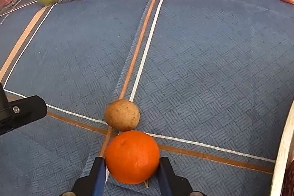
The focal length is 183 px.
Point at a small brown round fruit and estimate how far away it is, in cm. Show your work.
Position in the image: (122, 114)
Edges: (104, 118), (139, 111)
Size in pixels = √((139 - 104)² + (118 - 111)²) = 36 px
Actual size ≈ 2.6 cm
Depth = focal length · actual size / size in pixels = 183 · 2.6 / 36 = 13.2 cm
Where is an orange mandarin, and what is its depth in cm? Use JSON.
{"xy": [132, 157], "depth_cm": 10.9}
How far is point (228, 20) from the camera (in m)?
0.151
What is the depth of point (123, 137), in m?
0.117
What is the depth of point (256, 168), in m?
0.105
